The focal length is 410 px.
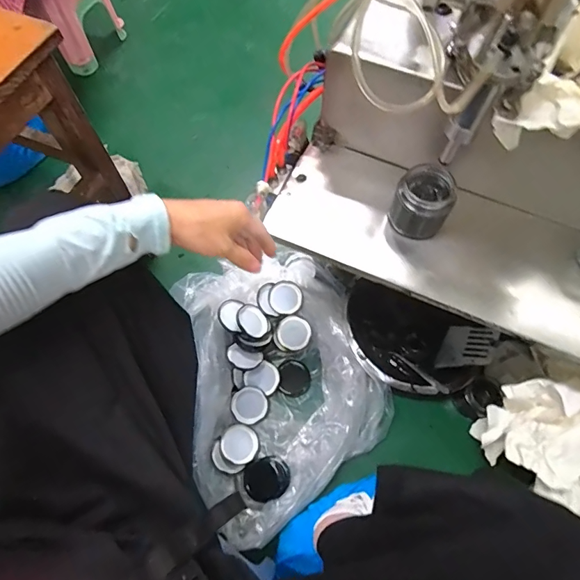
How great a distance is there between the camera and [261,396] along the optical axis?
717mm

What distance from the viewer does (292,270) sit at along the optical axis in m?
0.823

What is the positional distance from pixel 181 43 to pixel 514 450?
1.208 metres

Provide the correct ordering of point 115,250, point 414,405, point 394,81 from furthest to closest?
point 414,405, point 394,81, point 115,250

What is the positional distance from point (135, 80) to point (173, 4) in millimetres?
336

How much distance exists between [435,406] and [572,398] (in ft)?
0.827

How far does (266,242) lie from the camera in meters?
0.460

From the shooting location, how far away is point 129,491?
15.62 inches

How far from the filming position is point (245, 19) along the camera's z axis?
1097 millimetres

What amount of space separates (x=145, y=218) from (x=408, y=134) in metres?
0.376

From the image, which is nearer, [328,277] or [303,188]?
[303,188]

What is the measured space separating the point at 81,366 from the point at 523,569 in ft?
1.358

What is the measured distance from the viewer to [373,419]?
0.685 m

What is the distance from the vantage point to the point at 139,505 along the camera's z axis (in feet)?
1.303

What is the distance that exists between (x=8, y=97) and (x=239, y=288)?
0.435m

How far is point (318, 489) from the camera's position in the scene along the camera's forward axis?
630 mm

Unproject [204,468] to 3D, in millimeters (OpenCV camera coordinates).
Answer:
(-137, 284, 658)

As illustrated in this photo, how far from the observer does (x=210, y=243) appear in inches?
15.36

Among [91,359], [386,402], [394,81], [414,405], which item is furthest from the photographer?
[414,405]

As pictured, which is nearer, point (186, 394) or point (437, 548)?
point (437, 548)

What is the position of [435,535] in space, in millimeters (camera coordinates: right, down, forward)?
(132, 223, 375)

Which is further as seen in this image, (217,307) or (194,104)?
(194,104)

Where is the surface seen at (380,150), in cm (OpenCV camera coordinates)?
(12.6, -19.4, 57.6)
